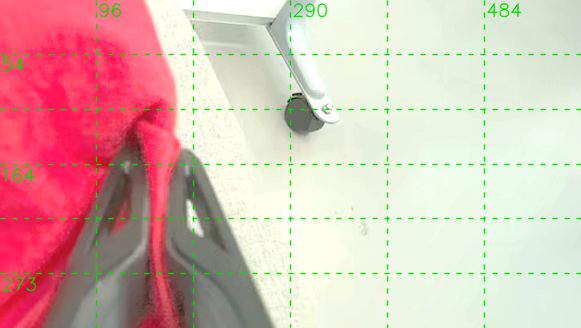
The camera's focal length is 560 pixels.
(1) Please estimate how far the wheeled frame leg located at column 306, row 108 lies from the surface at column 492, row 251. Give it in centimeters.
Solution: 39.7
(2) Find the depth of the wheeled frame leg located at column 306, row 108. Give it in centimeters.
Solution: 90.3
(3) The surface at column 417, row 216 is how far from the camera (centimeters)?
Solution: 96.9
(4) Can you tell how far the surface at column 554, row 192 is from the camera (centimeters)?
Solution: 118.6
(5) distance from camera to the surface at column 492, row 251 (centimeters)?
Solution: 104.5
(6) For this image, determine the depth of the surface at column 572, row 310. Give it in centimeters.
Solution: 102.2
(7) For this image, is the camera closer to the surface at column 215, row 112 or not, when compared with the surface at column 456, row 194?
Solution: yes
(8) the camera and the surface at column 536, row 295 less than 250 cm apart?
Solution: yes
